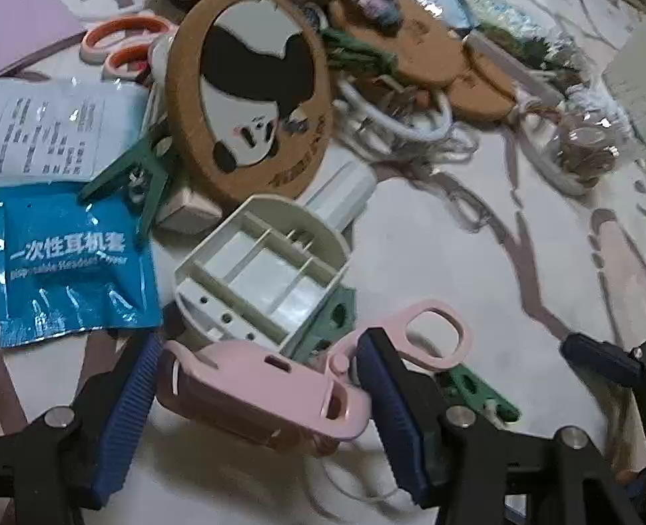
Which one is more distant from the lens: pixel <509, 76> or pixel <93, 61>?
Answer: Pixel <509, 76> is further away.
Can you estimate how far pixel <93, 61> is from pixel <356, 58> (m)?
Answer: Straight line: 0.141 metres.
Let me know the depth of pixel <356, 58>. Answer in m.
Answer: Pixel <356, 58> sits about 0.188 metres away.
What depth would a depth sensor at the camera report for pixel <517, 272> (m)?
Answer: Looks like 0.218 metres.
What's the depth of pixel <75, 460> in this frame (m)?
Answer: Somewhere near 0.062 metres.
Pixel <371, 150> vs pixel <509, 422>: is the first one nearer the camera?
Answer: Nope
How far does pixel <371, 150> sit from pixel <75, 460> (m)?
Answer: Roughly 0.200 metres.
